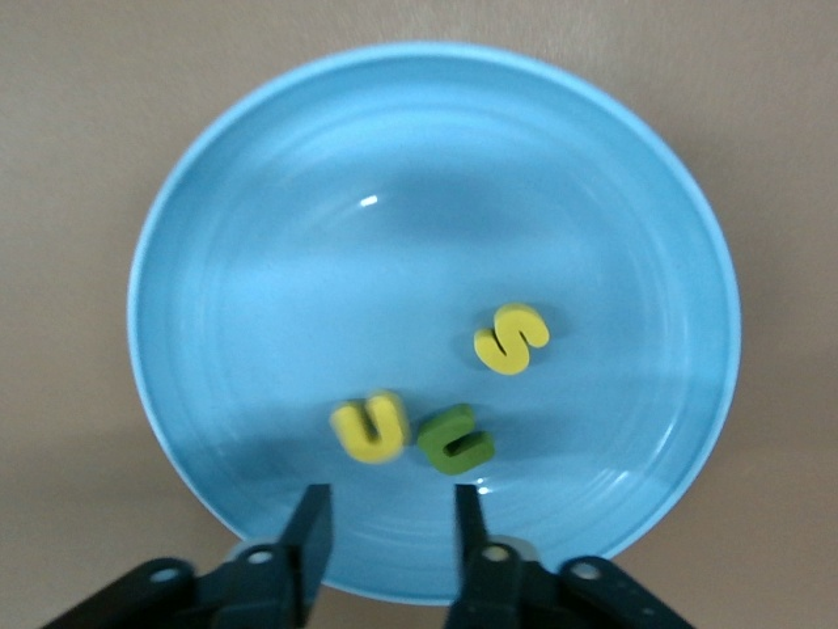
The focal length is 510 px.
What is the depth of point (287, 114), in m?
0.147
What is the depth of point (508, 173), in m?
0.158
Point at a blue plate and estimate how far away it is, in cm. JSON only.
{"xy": [198, 236], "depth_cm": 16.3}
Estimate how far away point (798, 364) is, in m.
0.186
